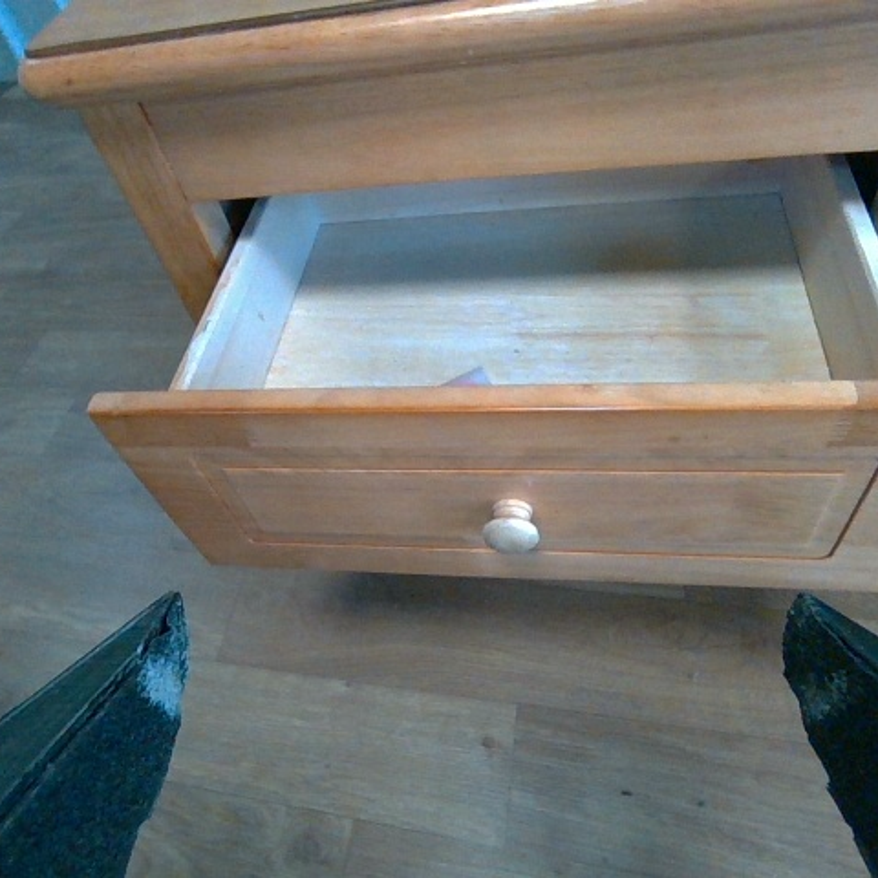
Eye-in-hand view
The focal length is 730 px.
<question>How long is a straight line from the fingertips to the drawer at (706, 403)? Answer in cm. Answer in a sentence.</question>
<answer>Measured from the fingertips, the drawer at (706, 403) is 19.4 centimetres away.</answer>
<question>How far left or right should I steer the arm to line up with the round wooden knob? Answer in cm. Answer in a sentence.</question>
<answer>Seen from the wrist camera, the round wooden knob is offset from the fingertips by 3.5 centimetres to the right.</answer>
